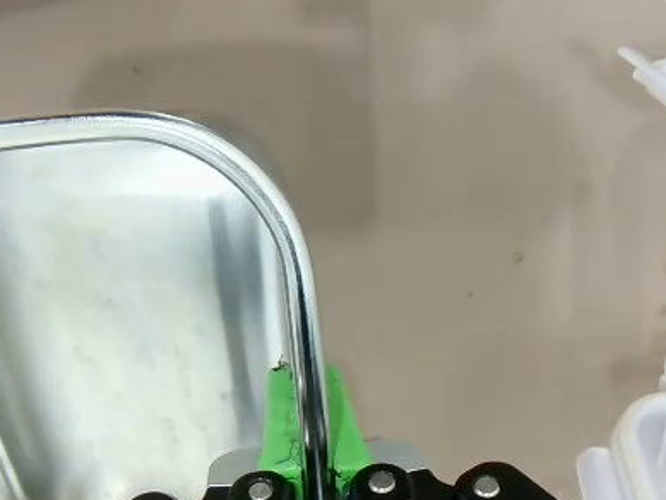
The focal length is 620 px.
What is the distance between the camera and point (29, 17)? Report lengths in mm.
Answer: 265 millimeters.
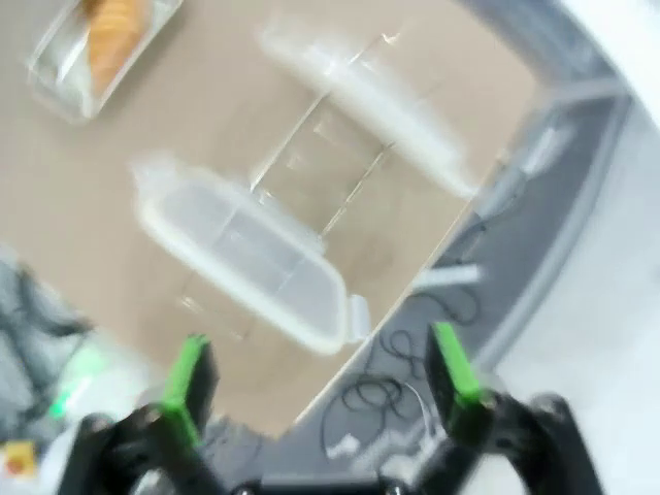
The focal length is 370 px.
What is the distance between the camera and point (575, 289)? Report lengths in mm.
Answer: 1299 millimeters.
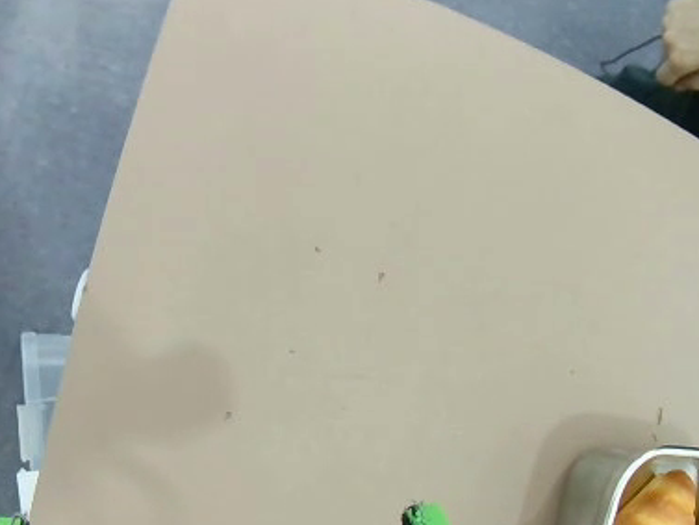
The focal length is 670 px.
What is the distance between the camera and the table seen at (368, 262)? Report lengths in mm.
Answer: 311 millimeters.
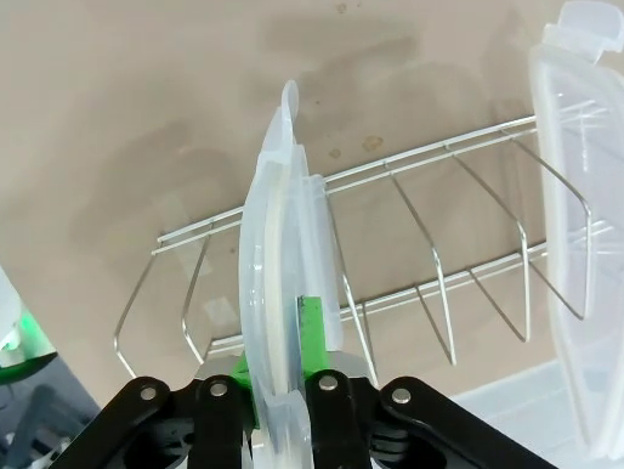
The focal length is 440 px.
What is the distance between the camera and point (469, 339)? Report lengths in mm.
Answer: 311 millimeters.
